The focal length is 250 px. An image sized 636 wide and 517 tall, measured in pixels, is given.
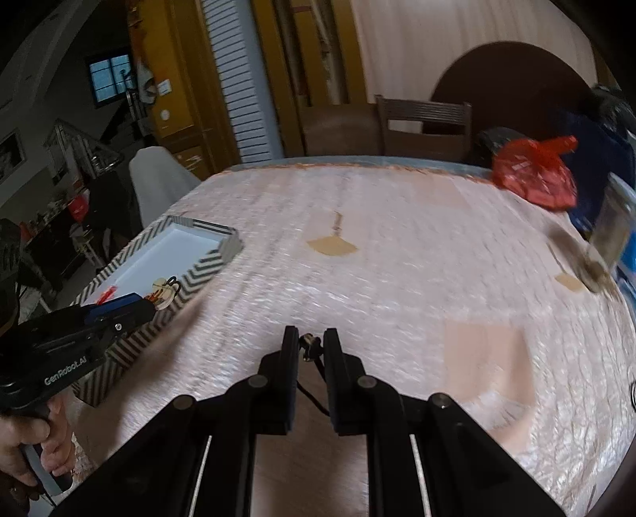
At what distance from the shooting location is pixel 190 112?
0.955 m

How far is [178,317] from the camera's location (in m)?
0.280

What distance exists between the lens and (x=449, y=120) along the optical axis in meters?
0.687

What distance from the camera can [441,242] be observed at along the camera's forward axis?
30.4 cm

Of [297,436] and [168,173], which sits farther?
[168,173]

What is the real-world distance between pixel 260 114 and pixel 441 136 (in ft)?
2.757

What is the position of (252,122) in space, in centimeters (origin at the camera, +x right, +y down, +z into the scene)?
(-27.6, -75.7, 104.8)

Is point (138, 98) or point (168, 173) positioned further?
point (138, 98)

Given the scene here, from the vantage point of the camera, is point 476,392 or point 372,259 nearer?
point 476,392

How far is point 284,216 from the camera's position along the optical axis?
420 mm

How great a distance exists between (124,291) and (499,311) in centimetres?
55.3

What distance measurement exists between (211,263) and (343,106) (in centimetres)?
92.2

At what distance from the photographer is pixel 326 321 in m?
0.246

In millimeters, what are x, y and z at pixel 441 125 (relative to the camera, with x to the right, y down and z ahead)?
(587, -642, 805)

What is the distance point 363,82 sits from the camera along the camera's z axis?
2.546 ft

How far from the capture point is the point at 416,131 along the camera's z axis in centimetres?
91.5

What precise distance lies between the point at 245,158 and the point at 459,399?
136.2 centimetres

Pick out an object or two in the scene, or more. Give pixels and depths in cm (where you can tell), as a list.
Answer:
- tray (191, 278): 29.0 cm
- pendant (165, 294): 18.1 cm
- thin black cord (314, 392)
